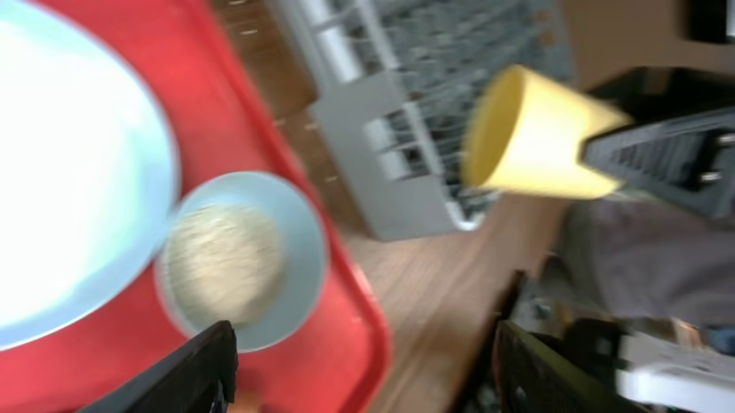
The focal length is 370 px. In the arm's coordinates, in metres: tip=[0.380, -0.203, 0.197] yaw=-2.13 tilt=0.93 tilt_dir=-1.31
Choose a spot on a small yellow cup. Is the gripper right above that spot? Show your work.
Small yellow cup: pixel (534, 119)
Spot straight below the gripper: (154, 296)
Error right in the picture ≈ 0.129 m
Error up in the picture ≈ 0.100 m
Picture right, in the arm's axes = (cos(yaw), sin(yaw)) = (cos(-2.13), sin(-2.13)) = (-0.531, -0.848)
Picture up, in the arm's axes = (-sin(yaw), cos(yaw)) = (0.848, -0.531)
Move = error right × picture right + error up × picture up = 0.129 × (-0.531, -0.848) + 0.100 × (0.848, -0.531) = (0.016, -0.162) m
Goal = tip + move = (0.380, -0.203) + (0.016, -0.162) = (0.396, -0.365) m
Length of the move = √(0.016² + (-0.162)²) = 0.163 m
Lined up (within 0.02 m)? 0.163 ≥ 0.02, so no
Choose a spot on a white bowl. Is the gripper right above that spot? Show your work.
White bowl: pixel (256, 189)
Spot straight below the gripper: (154, 296)
Error right in the picture ≈ 0.055 m
Error up in the picture ≈ 0.077 m
Picture right, in the arm's axes = (cos(yaw), sin(yaw)) = (cos(-2.13), sin(-2.13)) = (-0.531, -0.848)
Picture up, in the arm's axes = (-sin(yaw), cos(yaw)) = (0.848, -0.531)
Move = error right × picture right + error up × picture up = 0.055 × (-0.531, -0.848) + 0.077 × (0.848, -0.531) = (0.036, -0.088) m
Goal = tip + move = (0.380, -0.203) + (0.036, -0.088) = (0.416, -0.291) m
Length of the move = √(0.036² + (-0.088)²) = 0.095 m
Lined up (within 0.02 m)? 0.095 ≥ 0.02, so no
